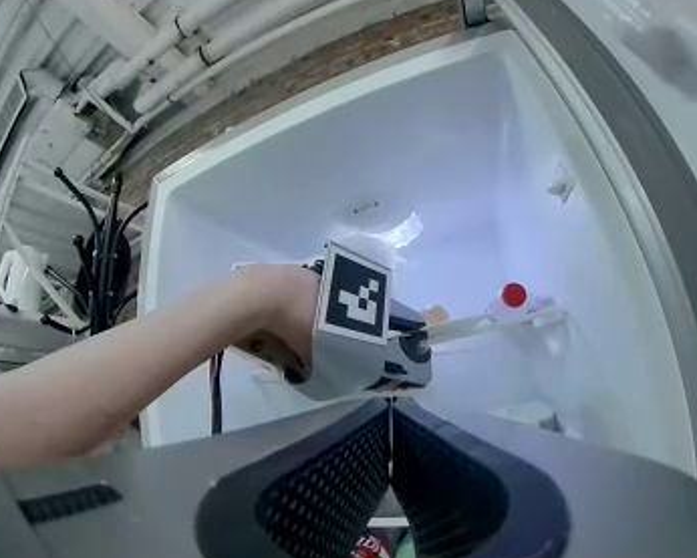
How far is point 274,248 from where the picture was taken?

20.6in.

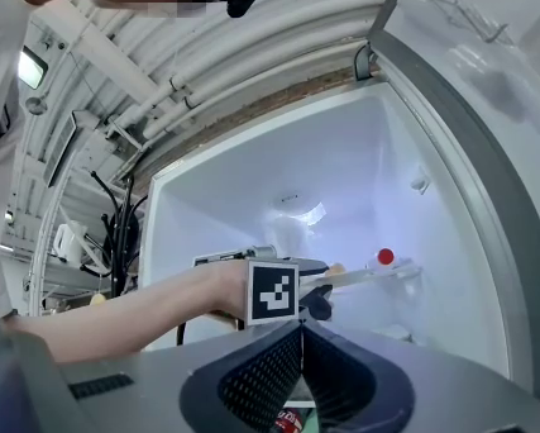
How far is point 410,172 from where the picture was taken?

8.1in.

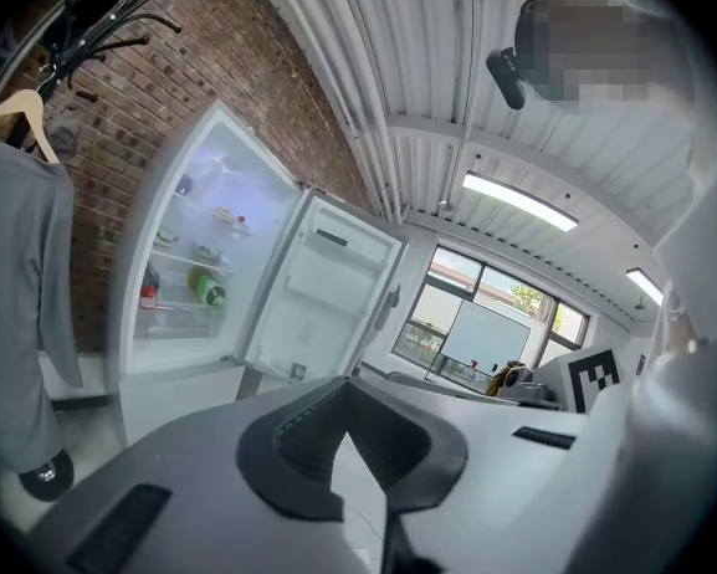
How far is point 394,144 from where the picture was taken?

70.4in.

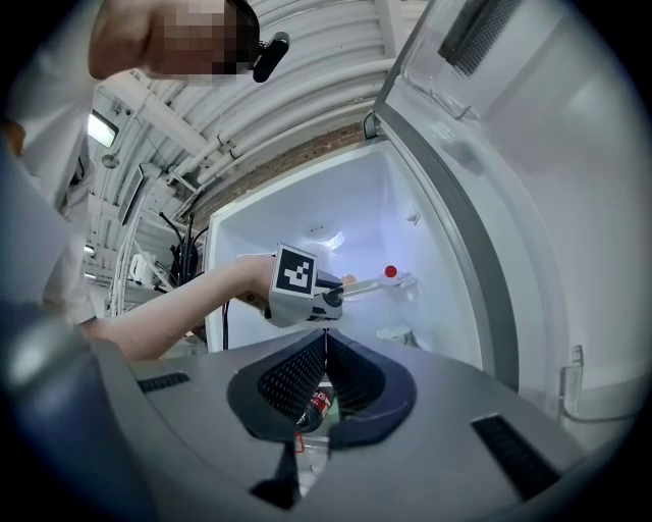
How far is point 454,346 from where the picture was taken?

6.7in.

